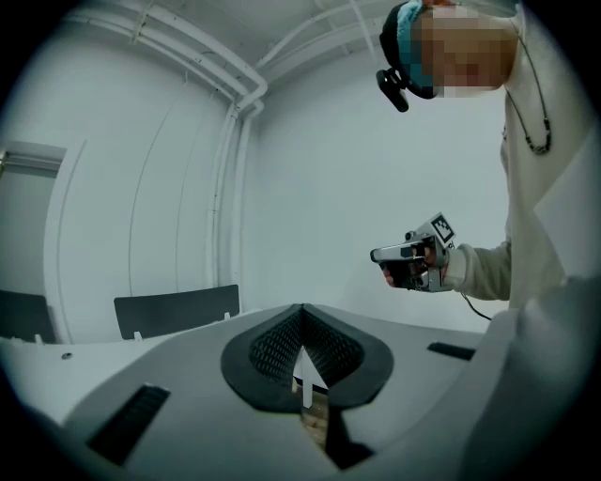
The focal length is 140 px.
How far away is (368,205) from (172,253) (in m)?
1.335

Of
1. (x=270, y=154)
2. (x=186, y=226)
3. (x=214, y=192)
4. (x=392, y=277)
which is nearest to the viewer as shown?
(x=392, y=277)

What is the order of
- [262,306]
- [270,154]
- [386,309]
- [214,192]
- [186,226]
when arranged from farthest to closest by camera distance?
1. [270,154]
2. [262,306]
3. [214,192]
4. [186,226]
5. [386,309]

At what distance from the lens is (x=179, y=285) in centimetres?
75.7

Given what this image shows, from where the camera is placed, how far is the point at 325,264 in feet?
3.161

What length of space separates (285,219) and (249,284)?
0.674 metres

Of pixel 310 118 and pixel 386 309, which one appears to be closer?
pixel 386 309

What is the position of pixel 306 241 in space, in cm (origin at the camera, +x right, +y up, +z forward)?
(3.9, -3.3, 105.5)

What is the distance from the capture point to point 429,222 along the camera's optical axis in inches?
9.16

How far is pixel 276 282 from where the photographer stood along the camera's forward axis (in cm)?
114.4

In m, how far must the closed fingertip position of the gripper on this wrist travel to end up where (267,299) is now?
1.213

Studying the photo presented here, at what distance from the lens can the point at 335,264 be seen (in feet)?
3.044

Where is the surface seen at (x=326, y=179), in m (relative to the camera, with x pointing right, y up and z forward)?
(0.191, 0.442, 1.034)

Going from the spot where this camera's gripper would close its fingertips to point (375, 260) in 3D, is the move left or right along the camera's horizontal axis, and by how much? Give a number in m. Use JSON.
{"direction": "right", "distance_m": 0.137}

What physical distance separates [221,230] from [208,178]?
447mm

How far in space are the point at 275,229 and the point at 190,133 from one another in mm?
1109

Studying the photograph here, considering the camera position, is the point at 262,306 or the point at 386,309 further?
the point at 262,306

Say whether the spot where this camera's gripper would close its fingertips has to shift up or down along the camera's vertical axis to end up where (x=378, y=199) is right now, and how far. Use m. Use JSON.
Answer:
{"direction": "up", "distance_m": 0.299}

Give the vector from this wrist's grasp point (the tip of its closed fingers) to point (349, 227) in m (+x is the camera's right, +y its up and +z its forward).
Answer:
(0.313, 0.117, 0.802)

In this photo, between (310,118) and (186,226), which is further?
(310,118)

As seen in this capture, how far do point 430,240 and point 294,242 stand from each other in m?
0.934

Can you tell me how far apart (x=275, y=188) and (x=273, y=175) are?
0.158 meters

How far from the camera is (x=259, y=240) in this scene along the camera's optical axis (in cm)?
129.0

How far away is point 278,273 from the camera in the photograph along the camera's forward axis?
1.146 metres

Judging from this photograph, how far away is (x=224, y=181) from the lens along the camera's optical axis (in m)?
1.115

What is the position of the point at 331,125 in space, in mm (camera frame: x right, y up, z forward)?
(274, 1007, 1065)

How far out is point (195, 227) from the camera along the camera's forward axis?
0.903 meters
